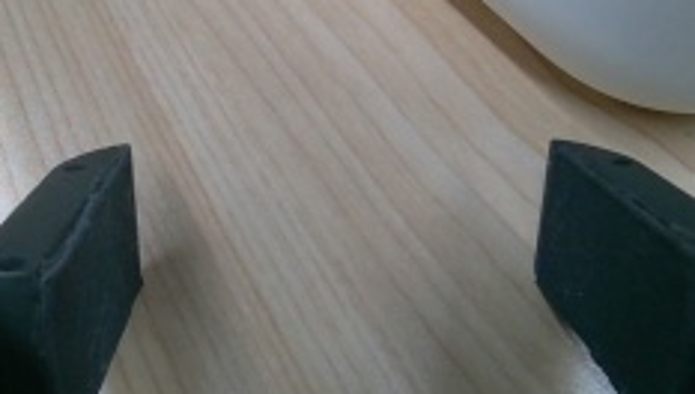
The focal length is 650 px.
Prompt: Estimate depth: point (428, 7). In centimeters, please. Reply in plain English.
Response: About 13.4 cm.

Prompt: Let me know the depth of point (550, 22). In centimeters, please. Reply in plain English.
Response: It's 11.1 cm away.

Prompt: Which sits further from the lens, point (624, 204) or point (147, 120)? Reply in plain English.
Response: It's point (147, 120).

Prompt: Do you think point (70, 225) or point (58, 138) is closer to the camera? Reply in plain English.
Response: Looks like point (70, 225).

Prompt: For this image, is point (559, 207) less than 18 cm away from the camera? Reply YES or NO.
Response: YES

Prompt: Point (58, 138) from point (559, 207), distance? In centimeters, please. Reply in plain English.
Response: About 8.5 cm, straight-line.

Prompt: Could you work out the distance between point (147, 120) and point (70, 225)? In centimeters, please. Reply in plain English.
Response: The distance is about 5.7 cm.

